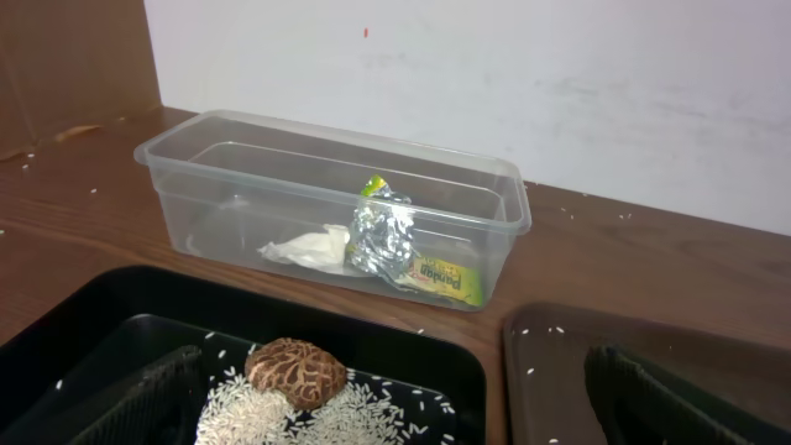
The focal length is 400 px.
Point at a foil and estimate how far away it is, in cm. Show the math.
Pixel: (380, 251)
Opposite edges: (350, 229), (412, 235)
Apparent size = sqrt((412 - 350)^2 + (235 - 229)^2) = 62 px
Physical size: about 5.0 cm
Distance = focal length * physical size / apparent size = 400 * 5.0 / 62 = 32.3 cm
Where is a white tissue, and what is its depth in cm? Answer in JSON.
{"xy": [314, 251], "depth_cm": 34.1}
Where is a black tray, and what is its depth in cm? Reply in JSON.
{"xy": [143, 310], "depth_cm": 29.4}
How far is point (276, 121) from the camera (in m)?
0.41
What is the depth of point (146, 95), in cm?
64.6
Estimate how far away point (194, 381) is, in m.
0.09
